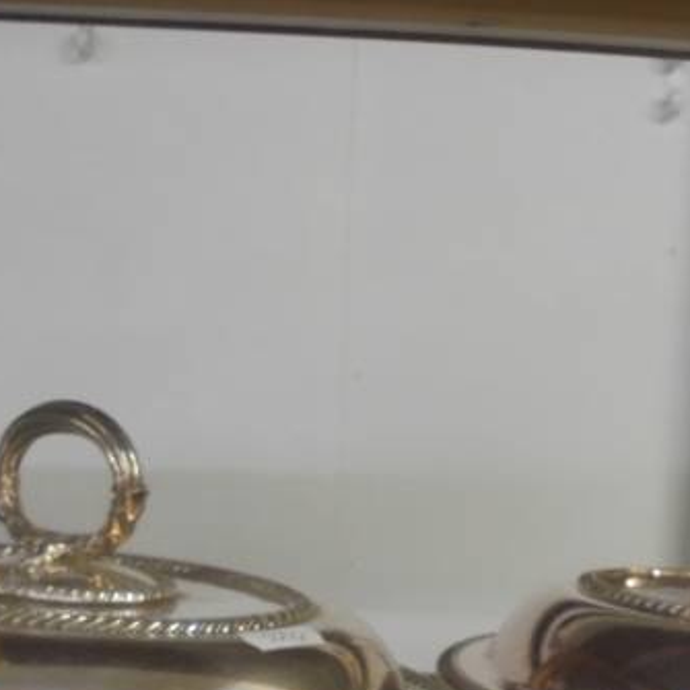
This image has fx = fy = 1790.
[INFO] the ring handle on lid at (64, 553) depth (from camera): 612 mm
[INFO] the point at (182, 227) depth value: 954 mm
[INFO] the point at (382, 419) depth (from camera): 979 mm
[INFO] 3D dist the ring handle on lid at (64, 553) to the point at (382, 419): 386 mm
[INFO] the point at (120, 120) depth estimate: 942 mm
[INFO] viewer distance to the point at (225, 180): 953 mm
